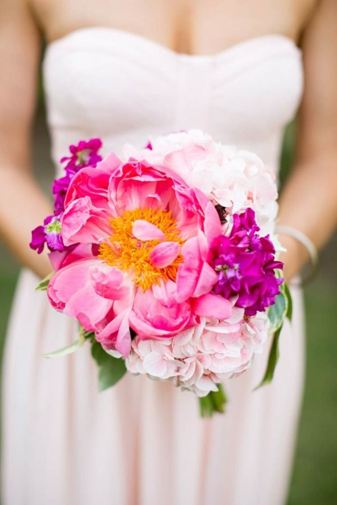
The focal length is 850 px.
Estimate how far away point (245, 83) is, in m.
1.027
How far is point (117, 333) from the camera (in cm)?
71.7
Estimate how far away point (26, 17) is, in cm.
101.4
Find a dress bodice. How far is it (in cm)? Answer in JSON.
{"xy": [169, 90], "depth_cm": 102.2}
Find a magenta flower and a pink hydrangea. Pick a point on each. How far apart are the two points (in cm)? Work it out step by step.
Magenta flower: pixel (246, 265), depth ≈ 68.8 cm
Pink hydrangea: pixel (217, 172), depth ≈ 73.4 cm
Difference in the image plane ≈ 8.3 cm
Depth difference = 73.4 − 68.8 = 4.6 cm
Distance = √(difference in the image plane² + depth difference²) = √(8.3² + 4.6²) = 9.5 cm
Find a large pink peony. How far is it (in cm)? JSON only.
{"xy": [137, 253], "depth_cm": 71.0}
